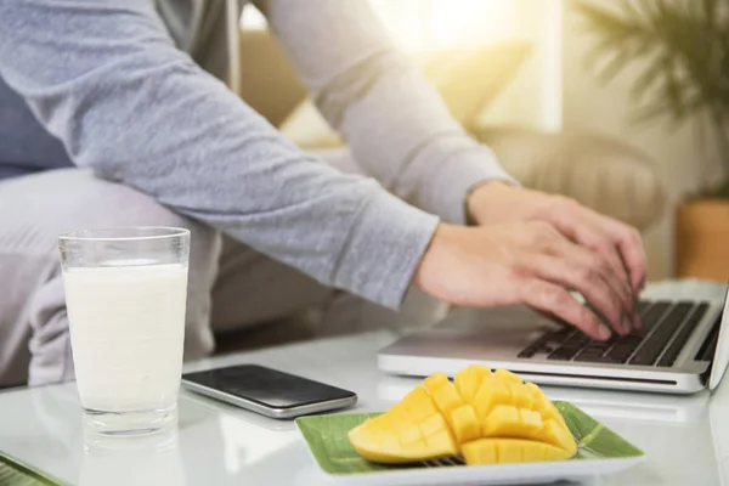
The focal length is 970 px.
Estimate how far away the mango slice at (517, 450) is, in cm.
48.4
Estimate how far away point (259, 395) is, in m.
0.697
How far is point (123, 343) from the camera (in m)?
0.595
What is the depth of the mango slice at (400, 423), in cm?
50.1
